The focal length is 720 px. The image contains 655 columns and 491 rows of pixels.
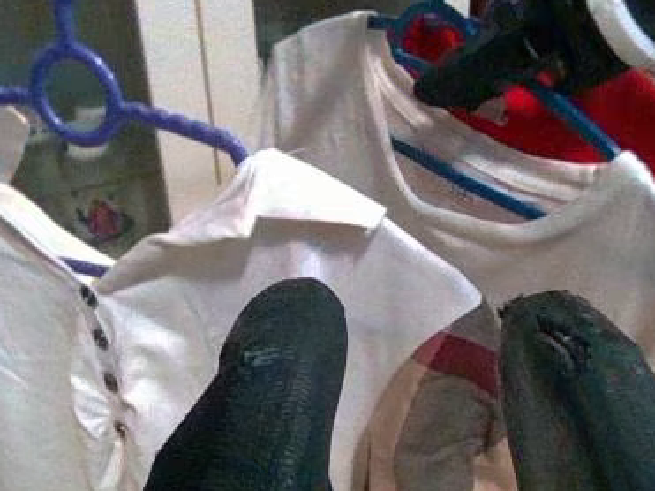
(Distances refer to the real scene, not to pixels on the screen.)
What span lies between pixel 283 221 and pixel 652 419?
0.724 feet

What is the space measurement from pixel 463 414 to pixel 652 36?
0.570 feet

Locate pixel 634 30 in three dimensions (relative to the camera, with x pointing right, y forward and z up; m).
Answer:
(0.116, 0.267, 0.081)

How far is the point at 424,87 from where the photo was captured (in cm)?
34.8

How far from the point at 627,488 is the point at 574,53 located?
26.5 centimetres

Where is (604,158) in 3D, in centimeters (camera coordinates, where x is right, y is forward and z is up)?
(13.4, 34.1, 4.2)

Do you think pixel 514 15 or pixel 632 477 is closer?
pixel 632 477

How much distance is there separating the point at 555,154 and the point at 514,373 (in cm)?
29.3

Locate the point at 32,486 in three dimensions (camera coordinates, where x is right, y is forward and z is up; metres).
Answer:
(-0.157, 0.385, -0.129)

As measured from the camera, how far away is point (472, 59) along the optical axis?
0.320m

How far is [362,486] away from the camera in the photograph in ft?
1.135

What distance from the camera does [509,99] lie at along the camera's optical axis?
35.9cm

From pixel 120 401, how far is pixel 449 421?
153 mm

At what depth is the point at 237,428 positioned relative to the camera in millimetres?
68

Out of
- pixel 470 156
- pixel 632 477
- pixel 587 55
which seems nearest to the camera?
pixel 632 477

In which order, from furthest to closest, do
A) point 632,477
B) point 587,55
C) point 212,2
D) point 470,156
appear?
point 212,2 > point 470,156 > point 587,55 > point 632,477

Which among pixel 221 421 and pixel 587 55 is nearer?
pixel 221 421

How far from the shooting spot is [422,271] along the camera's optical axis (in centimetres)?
28.5

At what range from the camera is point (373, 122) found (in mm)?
378

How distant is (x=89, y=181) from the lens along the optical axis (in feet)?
2.775

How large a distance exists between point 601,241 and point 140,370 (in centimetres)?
22.2

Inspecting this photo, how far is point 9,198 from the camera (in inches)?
12.91

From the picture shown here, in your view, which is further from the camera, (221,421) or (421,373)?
(421,373)
